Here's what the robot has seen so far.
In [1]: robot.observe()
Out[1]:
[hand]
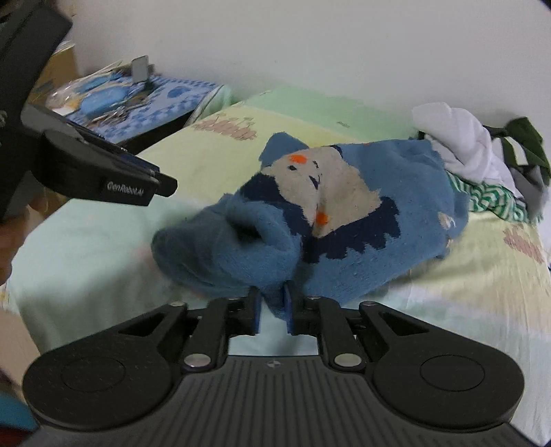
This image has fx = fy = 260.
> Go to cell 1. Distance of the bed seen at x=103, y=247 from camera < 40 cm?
yes
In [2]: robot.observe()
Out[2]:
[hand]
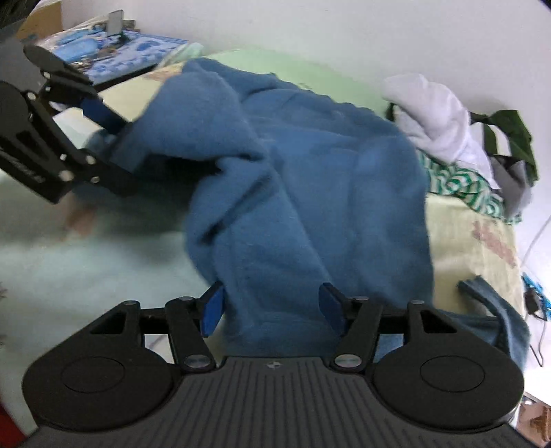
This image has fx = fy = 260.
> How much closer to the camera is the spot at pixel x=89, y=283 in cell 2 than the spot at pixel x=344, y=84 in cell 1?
46.1 cm
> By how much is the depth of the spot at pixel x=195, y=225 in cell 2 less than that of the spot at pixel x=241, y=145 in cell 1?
26.0 cm
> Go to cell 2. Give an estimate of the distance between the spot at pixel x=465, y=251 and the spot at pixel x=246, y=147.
30.4 cm
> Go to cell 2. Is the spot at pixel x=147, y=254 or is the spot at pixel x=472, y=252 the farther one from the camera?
the spot at pixel x=472, y=252
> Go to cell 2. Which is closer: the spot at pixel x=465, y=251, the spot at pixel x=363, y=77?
the spot at pixel x=465, y=251
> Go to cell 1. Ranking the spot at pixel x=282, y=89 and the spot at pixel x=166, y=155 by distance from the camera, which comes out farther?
the spot at pixel x=282, y=89
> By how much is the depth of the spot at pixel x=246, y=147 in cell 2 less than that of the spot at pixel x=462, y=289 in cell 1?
7.5 cm
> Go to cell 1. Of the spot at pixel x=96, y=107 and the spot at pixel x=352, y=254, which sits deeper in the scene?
the spot at pixel x=96, y=107
